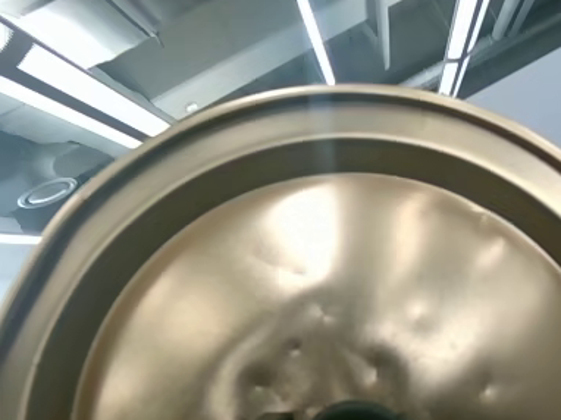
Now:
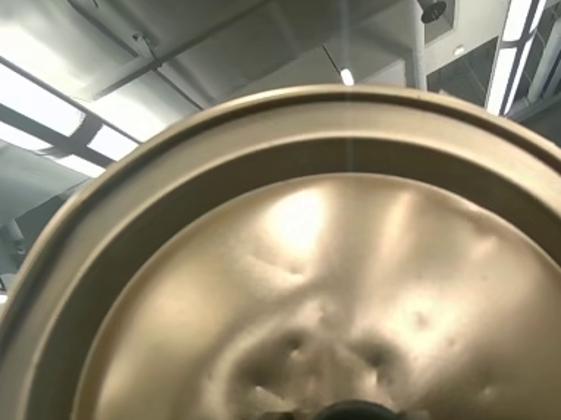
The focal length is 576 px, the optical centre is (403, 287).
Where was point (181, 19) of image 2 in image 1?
out of view
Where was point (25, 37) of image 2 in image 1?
out of view
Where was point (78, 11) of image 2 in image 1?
out of view
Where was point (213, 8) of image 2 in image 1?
out of view
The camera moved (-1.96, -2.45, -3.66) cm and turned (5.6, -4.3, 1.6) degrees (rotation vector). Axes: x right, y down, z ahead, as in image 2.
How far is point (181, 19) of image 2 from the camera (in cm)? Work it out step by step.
In image 1: out of view, so can't triangulate
Depth by eye ≈ 190.5 cm
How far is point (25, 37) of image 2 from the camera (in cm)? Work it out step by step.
In image 1: out of view, so can't triangulate
Depth by eye ≈ 172.8 cm
